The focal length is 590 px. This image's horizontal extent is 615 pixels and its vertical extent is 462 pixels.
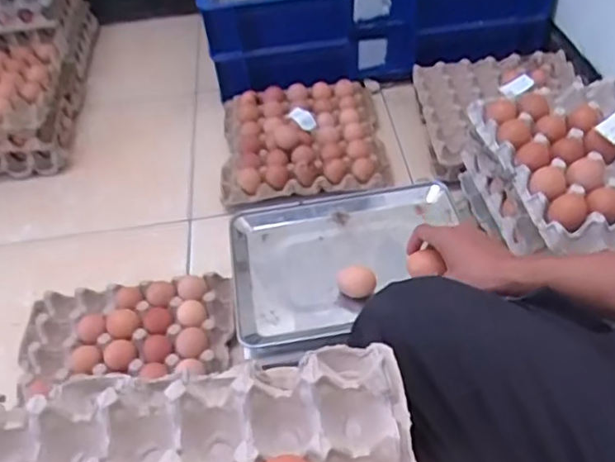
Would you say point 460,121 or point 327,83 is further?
point 327,83

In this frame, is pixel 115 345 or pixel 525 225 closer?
pixel 525 225

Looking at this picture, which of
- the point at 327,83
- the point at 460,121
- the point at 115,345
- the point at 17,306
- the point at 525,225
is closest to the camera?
the point at 525,225

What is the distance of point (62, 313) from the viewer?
2.901 feet

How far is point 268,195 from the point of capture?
3.323 feet

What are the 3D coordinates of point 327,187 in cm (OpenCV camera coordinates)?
(3.4, -7.5, 101.8)

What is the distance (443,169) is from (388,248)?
0.282 meters

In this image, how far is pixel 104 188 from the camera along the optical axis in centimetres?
117.7

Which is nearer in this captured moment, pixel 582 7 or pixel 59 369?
pixel 59 369

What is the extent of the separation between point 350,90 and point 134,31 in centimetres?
72.7

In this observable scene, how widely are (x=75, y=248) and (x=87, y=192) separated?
15.5cm

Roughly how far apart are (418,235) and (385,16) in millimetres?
613

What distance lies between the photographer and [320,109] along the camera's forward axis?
116.5 cm

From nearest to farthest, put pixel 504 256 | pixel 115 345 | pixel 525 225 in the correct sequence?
1. pixel 504 256
2. pixel 525 225
3. pixel 115 345

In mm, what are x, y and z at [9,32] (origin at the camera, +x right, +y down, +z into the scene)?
(-634, -422, 1268)

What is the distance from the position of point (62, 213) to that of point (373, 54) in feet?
2.202

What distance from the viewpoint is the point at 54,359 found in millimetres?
847

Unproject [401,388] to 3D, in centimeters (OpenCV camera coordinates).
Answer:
(6.5, 10.8, 41.0)

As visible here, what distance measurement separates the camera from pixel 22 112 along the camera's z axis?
110.3 cm

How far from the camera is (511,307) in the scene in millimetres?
486

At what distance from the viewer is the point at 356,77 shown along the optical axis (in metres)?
1.204

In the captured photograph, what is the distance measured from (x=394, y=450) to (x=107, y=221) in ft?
2.769

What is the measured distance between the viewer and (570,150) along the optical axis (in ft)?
2.384
